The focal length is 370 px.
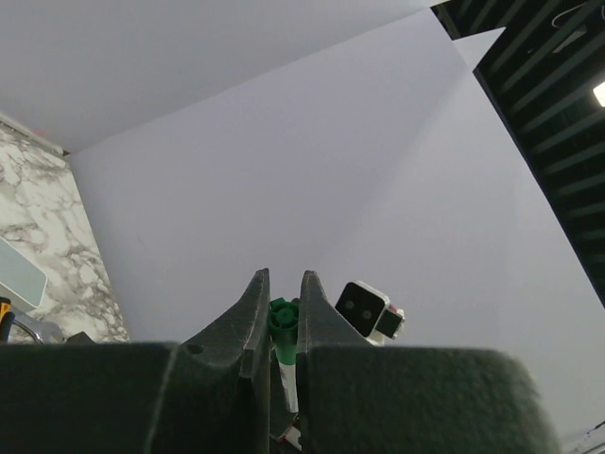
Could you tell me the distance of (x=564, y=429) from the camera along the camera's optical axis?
2.322 feet

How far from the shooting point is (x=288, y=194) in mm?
835

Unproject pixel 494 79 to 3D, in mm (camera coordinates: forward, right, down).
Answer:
(2417, 1246, -999)

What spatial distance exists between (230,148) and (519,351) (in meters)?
0.76

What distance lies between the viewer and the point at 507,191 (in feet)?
2.62

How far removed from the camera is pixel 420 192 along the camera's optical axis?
813mm

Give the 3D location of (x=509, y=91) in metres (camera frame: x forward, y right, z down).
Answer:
(2.344, 1.300, -0.896)

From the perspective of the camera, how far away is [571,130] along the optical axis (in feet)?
6.72

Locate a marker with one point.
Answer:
(283,322)

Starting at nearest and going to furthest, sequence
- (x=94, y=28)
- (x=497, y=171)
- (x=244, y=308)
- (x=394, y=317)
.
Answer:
1. (x=244, y=308)
2. (x=394, y=317)
3. (x=94, y=28)
4. (x=497, y=171)

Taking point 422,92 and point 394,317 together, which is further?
point 422,92

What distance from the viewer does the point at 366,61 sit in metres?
0.88

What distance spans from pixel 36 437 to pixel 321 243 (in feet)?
2.57

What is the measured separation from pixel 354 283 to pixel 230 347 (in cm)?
27.9

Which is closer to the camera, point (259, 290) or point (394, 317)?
point (259, 290)

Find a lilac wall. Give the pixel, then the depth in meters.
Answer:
(284, 142), 0.857 meters

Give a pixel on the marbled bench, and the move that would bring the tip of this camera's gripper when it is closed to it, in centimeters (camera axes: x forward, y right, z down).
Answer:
(57, 218), offset (53.9, -45.9, -4.4)

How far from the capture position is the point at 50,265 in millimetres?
612

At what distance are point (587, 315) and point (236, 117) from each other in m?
0.86

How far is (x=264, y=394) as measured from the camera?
84 mm
